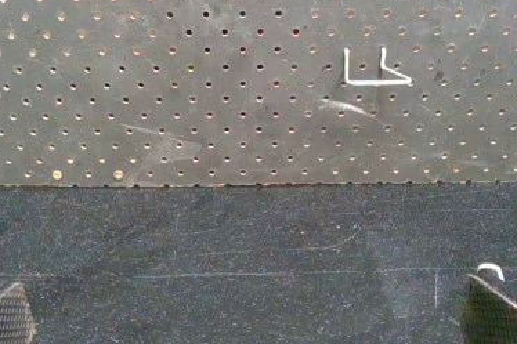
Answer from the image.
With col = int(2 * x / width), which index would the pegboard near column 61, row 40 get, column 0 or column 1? Column 0
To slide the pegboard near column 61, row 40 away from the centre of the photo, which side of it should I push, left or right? Right
